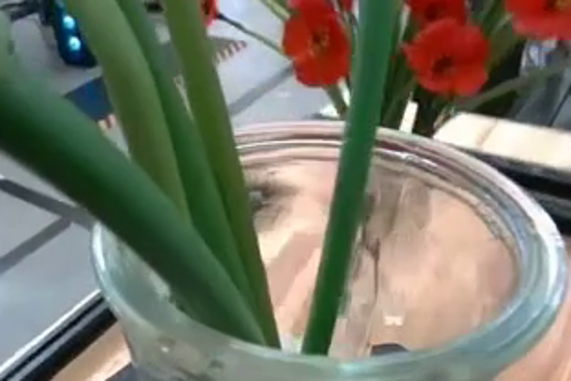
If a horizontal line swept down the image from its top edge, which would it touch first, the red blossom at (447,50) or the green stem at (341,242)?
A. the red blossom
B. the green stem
A.
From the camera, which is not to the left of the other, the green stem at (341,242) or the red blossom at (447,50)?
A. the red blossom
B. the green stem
A.
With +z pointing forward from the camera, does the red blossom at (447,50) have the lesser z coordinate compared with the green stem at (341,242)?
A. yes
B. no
B.
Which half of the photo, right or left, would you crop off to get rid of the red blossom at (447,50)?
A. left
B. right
B.
